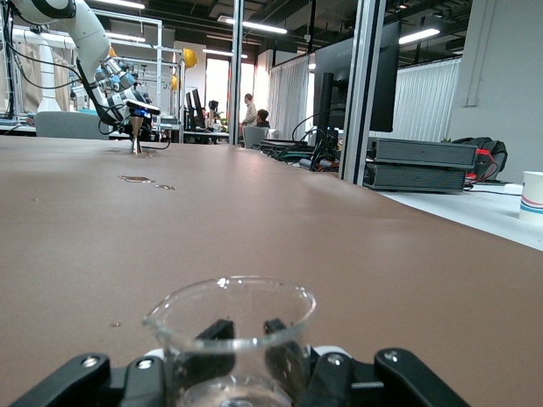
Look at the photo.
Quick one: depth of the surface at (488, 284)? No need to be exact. 287 millimetres
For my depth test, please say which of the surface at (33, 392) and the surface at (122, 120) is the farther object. the surface at (122, 120)
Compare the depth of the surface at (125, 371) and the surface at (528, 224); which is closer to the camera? the surface at (125, 371)
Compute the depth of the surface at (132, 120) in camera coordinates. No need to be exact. 1049 millimetres
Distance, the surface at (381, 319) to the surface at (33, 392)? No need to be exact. 189 millimetres
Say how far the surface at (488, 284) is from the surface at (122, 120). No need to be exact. 1073 millimetres
